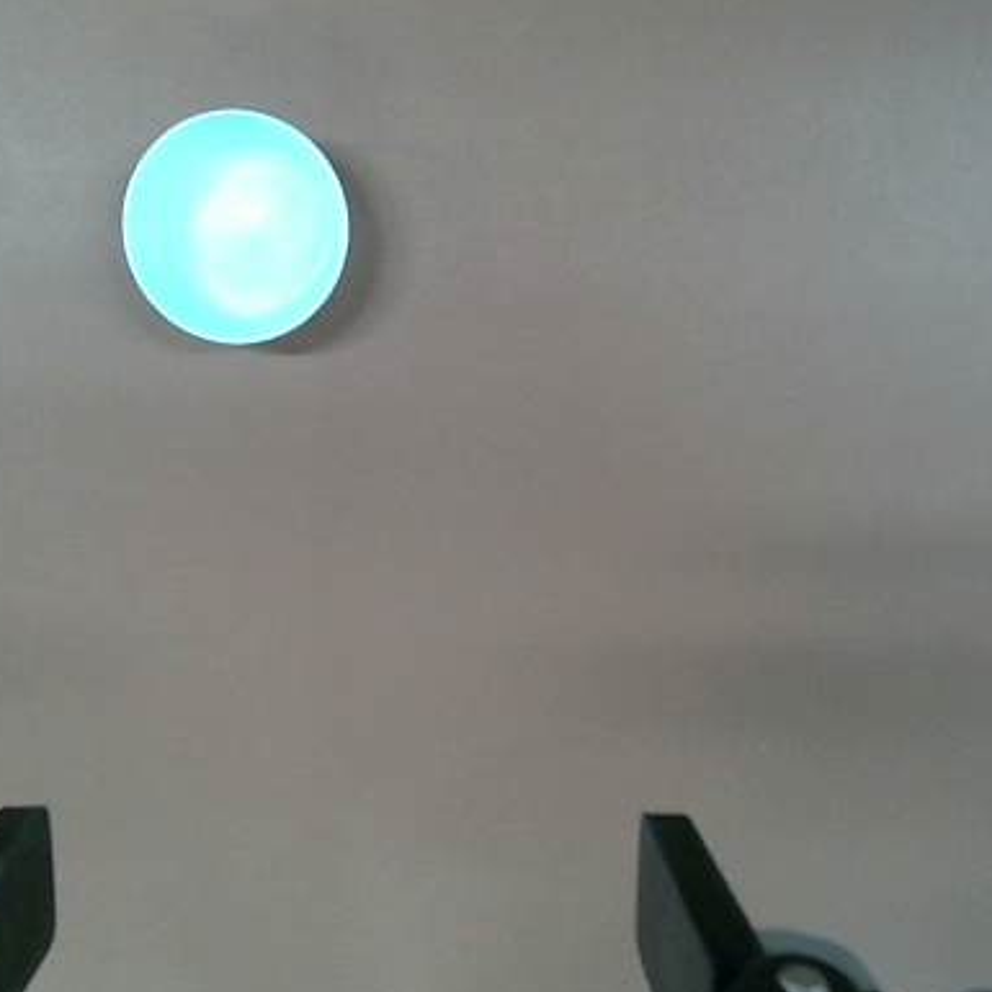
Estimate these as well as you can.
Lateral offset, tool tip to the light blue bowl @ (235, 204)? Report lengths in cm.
8.8cm left
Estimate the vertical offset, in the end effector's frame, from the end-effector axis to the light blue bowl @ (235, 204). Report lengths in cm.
16.2cm up
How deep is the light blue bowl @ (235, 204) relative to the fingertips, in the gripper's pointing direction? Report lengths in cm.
approximately 41.0cm
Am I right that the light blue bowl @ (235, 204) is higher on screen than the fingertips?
yes
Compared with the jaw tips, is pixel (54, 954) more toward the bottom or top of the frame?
bottom
